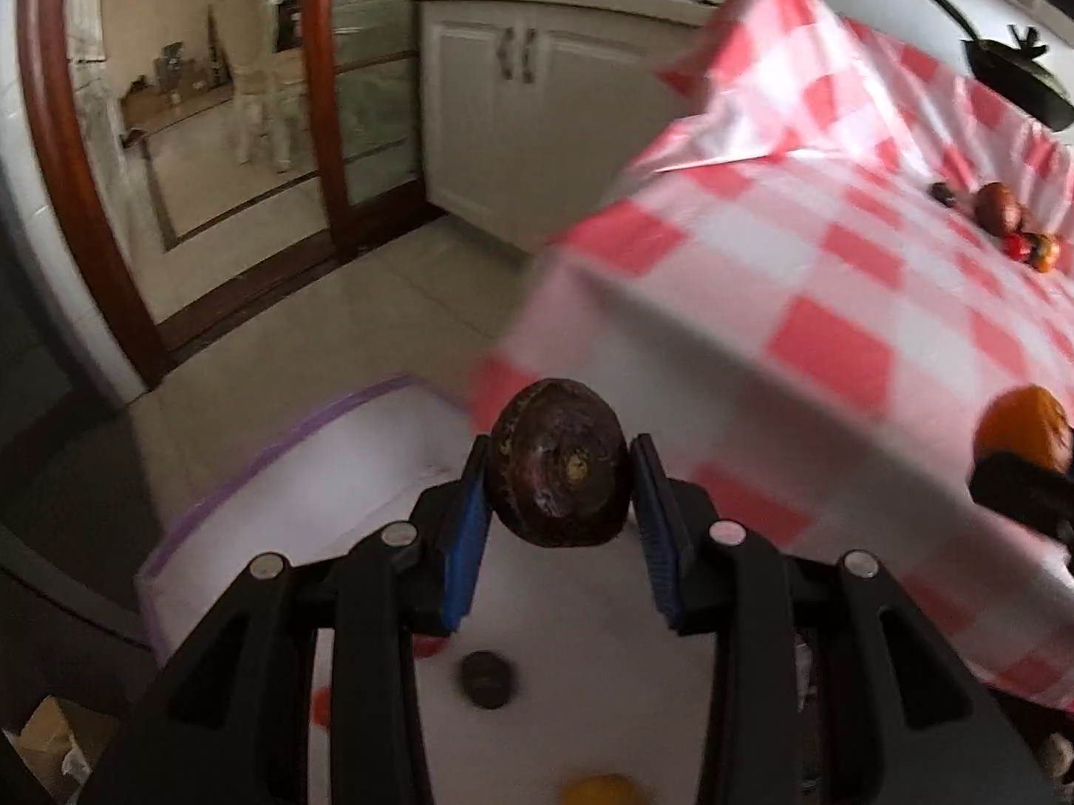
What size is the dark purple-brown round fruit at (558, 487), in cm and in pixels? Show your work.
True size ≈ 4.0 cm
Edges: (558, 379), (558, 547)
Size in pixels = 547 − 379 = 168 px
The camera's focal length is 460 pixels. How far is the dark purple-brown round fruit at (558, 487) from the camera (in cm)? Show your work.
Depth = focal length × true size ÷ size in pixels = 460 × 4.0 ÷ 168 = 11.0 cm
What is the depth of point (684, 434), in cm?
16.7
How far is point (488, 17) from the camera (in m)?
0.833
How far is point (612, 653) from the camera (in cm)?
25.2
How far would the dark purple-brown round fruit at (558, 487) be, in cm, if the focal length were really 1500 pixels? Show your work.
Depth = focal length × true size ÷ size in pixels = 1500 × 4.0 ÷ 168 = 35.7 cm
